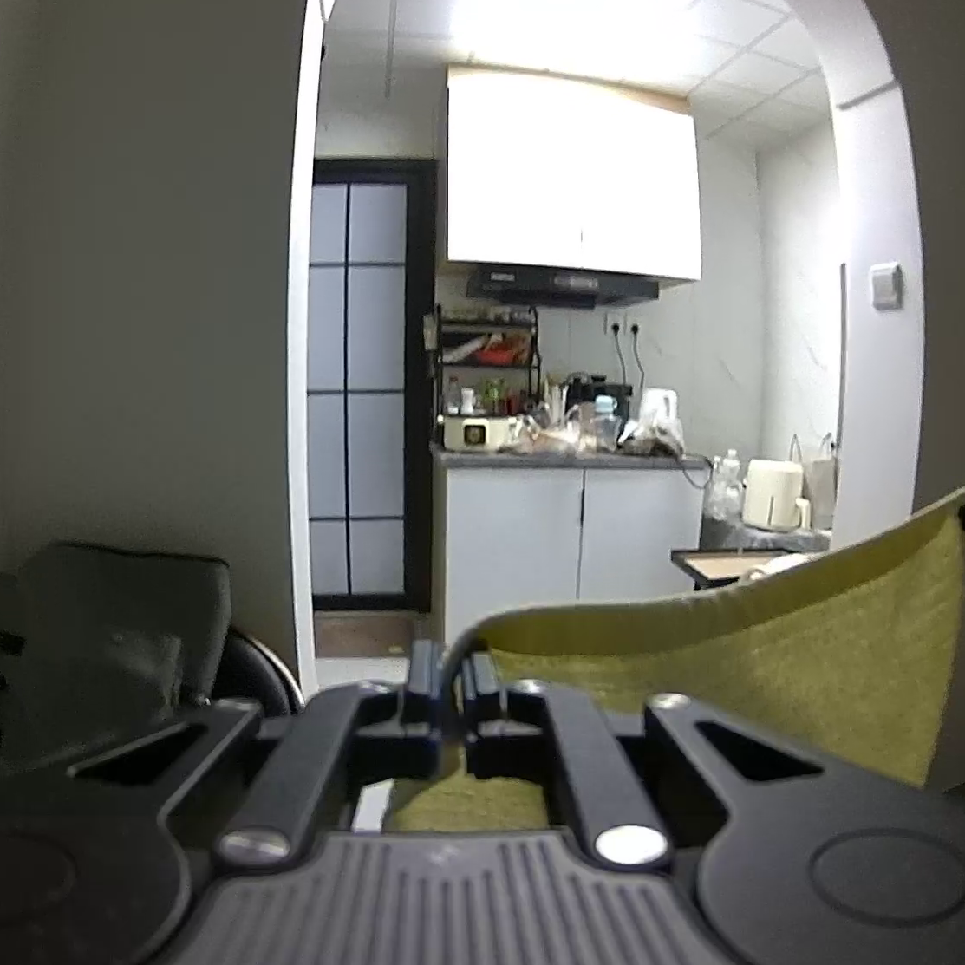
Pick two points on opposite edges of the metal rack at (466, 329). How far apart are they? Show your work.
Actual size ≈ 44.2 cm
Edge pixels: (431, 361), (540, 354)
Size in the image = √((540 − 431)² + (361 − 354)²) = 109 px
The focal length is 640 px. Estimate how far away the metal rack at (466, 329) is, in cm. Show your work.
Depth = focal length × actual size / size in the image = 640 × 44.2 / 109 = 259.5 cm
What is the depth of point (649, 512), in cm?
225.2
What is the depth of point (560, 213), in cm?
212.8
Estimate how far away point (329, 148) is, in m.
2.37
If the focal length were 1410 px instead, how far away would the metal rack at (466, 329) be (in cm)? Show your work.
Depth = focal length × actual size / size in the image = 1410 × 44.2 / 109 = 571.8 cm
